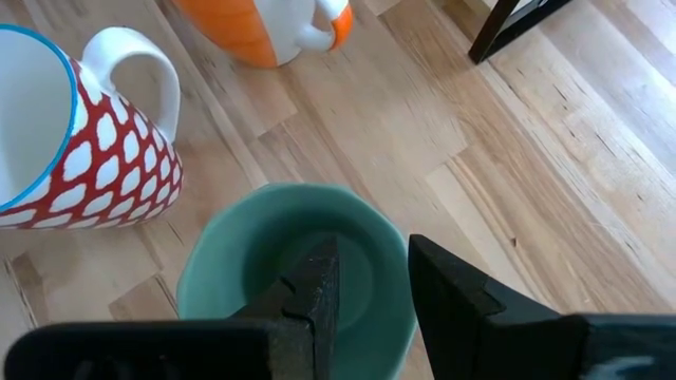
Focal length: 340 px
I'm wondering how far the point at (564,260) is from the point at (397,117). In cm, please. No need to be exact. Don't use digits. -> fourteen centimetres
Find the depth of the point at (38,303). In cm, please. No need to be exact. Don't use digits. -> twenty-two centimetres
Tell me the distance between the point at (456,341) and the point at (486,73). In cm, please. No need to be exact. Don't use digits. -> twenty-two centimetres
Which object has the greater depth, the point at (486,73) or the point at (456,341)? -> the point at (486,73)
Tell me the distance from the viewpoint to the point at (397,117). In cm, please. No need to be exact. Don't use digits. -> twenty-four centimetres
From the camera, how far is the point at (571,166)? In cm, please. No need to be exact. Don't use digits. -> twenty-three centimetres
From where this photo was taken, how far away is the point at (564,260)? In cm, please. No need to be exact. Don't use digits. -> twenty-one centimetres
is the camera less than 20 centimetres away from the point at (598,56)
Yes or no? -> no
